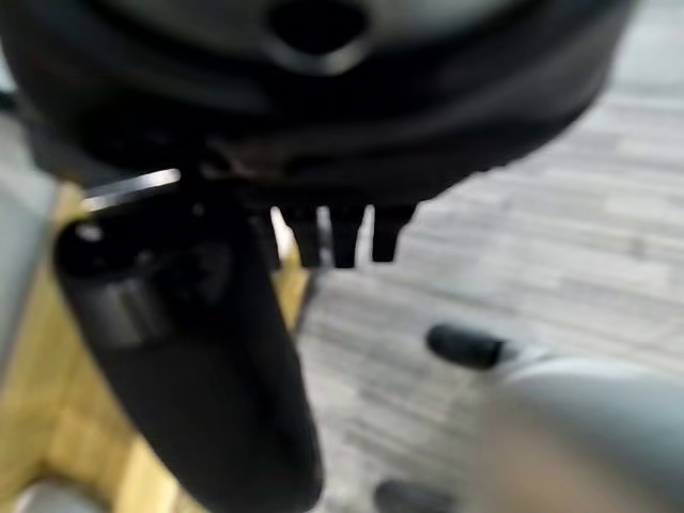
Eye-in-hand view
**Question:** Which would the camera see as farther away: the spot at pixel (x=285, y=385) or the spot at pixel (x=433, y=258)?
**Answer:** the spot at pixel (x=433, y=258)

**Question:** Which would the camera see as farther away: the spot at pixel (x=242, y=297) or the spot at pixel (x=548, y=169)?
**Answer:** the spot at pixel (x=548, y=169)

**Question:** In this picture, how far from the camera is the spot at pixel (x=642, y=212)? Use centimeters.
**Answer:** roughly 53.7 centimeters

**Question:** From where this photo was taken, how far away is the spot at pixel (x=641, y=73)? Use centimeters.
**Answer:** roughly 57.6 centimeters

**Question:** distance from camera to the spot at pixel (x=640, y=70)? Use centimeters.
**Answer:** roughly 57.8 centimeters

